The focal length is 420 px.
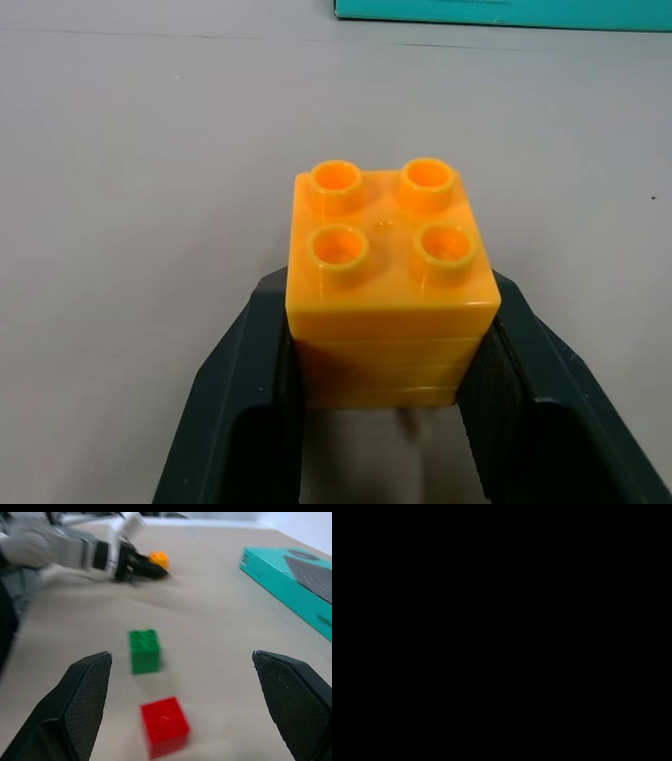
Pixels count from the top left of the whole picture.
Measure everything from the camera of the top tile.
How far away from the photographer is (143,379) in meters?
0.085

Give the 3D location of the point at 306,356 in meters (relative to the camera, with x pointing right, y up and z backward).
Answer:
(-0.005, -0.017, -0.070)

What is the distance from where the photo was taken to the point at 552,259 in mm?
108

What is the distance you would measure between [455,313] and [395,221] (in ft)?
0.063

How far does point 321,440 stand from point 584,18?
24.0 centimetres

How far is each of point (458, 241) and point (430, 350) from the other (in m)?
0.019

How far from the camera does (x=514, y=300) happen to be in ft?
0.239

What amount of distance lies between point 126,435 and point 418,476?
5.5cm

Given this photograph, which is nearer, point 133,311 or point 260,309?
point 260,309

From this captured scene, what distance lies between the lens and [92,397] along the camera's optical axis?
3.24 inches

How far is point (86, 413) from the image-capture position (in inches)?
3.16

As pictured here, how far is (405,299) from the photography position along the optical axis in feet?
0.203

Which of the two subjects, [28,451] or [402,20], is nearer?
[28,451]

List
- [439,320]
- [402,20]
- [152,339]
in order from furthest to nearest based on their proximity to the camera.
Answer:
[402,20] > [152,339] > [439,320]

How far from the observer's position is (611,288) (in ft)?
0.335

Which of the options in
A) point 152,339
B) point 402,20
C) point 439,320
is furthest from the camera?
point 402,20

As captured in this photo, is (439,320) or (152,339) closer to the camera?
(439,320)

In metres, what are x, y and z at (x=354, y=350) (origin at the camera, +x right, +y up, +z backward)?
(0.003, -0.016, -0.069)

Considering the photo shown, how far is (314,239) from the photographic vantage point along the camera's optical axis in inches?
2.51

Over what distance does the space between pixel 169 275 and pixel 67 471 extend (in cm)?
4.6

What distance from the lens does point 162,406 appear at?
0.263 feet

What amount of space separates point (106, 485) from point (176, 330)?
0.032m

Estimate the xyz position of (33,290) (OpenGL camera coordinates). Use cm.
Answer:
(-7.4, -0.9, -10.1)
